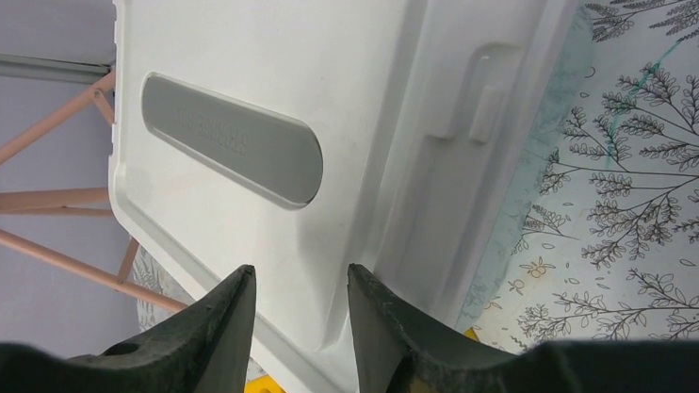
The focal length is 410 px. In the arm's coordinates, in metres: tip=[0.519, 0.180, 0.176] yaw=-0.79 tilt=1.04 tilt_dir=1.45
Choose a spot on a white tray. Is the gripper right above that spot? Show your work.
White tray: at (383, 67)
Where the gripper would land: (334, 264)
Error right in the picture ≈ 0.024 m
Error up in the picture ≈ 0.071 m
Picture right, in the arm's axes = (cos(yaw), sin(yaw)) = (cos(-0.79), sin(-0.79)) = (0.704, -0.710)
Picture up, in the arm's axes = (-sin(yaw), cos(yaw)) = (0.710, 0.704)
Move = error right × picture right + error up × picture up = 0.024 × (0.704, -0.710) + 0.071 × (0.710, 0.704) = (0.067, 0.033) m
Goal = tip + move = (0.519, 0.180) + (0.067, 0.033) = (0.586, 0.213) m
Length of the move = √(0.067² + 0.033²) = 0.075 m
Lined up (within 0.02 m)? 0.075 ≥ 0.02, so no
